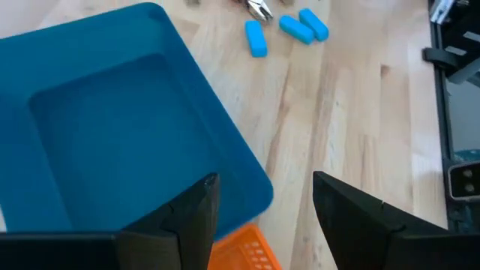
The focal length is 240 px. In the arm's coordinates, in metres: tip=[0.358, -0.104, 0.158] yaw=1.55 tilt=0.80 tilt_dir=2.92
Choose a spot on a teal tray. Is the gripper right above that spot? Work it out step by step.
Teal tray: pixel (112, 128)
Going straight down, the gripper lands at: (221, 218)
Offset right in the picture ≈ -0.127 m
Offset up in the picture ≈ 0.095 m
Picture right, in the arm's axes = (cos(yaw), sin(yaw)) = (cos(1.55), sin(1.55)) = (0.021, 1.000)
Picture up, in the arm's axes = (-sin(yaw), cos(yaw)) = (-1.000, 0.021)
Move = offset right × picture right + offset up × picture up = -0.127 × (0.021, 1.000) + 0.095 × (-1.000, 0.021) = (-0.098, -0.125) m
New position = tip + move = (0.358, -0.104) + (-0.098, -0.125) = (0.260, -0.229) m
Distance to move = √((-0.098)² + (-0.125)²) = 0.159 m
Lined up (within 0.02 m)? 0.159 ≥ 0.02, so no
